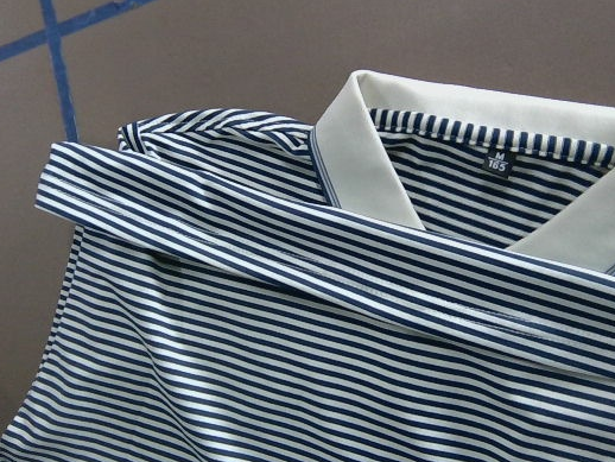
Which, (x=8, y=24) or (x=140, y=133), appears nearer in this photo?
(x=140, y=133)

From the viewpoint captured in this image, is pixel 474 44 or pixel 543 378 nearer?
pixel 543 378

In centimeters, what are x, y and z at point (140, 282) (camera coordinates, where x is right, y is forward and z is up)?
(-9.9, 33.0, -3.0)

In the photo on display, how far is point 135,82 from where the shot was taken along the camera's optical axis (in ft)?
1.12

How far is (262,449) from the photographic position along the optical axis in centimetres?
30.6

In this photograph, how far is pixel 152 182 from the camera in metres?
0.32

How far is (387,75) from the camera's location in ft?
0.98

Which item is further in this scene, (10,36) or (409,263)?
(10,36)

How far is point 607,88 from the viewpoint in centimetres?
27.3

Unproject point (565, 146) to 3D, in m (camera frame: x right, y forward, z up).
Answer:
(0.130, 0.273, 0.042)

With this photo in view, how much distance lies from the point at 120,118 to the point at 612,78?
0.908 feet

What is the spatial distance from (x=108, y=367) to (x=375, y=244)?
0.18 m

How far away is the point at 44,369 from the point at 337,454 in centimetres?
19.0

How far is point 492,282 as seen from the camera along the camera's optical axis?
0.28m

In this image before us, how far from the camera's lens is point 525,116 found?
0.28 metres

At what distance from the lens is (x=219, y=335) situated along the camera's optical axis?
12.49 inches

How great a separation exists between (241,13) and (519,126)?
0.17 metres
